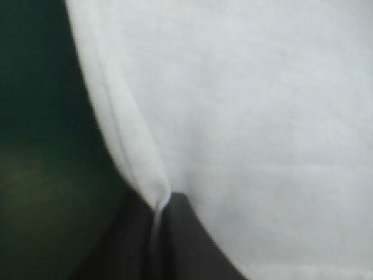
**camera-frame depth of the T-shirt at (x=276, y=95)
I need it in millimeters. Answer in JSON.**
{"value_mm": 114}

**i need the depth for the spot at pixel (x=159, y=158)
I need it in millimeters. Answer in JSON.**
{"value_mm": 114}

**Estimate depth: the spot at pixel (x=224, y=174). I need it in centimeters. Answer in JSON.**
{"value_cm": 11.6}

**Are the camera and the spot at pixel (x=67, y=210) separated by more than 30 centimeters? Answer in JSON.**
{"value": false}

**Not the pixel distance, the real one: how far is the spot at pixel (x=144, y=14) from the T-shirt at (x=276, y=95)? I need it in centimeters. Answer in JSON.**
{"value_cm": 3.9}

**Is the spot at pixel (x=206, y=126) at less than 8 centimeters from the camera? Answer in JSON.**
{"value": false}

